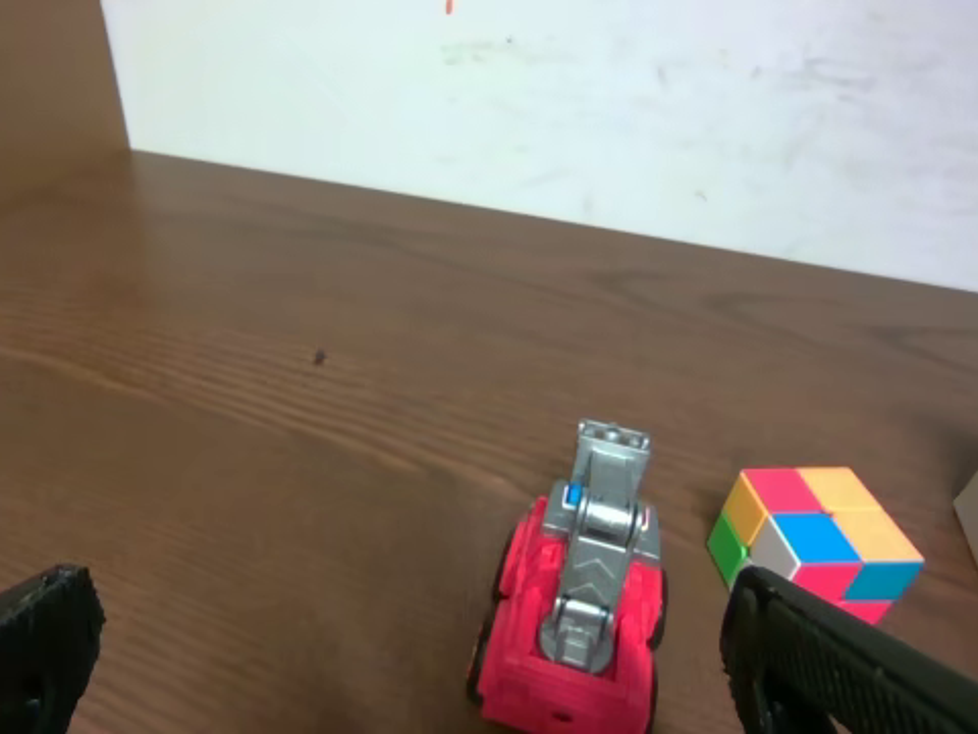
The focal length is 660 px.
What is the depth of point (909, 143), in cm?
48.3
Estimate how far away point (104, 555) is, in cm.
29.4
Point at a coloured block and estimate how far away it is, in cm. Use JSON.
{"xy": [785, 492], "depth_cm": 26.9}
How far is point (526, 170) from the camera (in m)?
0.592
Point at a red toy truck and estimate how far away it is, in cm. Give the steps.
Position in the image: (563, 665)
Edge pixels: (500, 569), (664, 587)
Size in the image = √((664 - 500)² + (587 - 569)²) = 165 px
Actual size ≈ 5.8 cm
Depth = focal length × actual size / size in the image = 660 × 5.8 / 165 = 23.2 cm
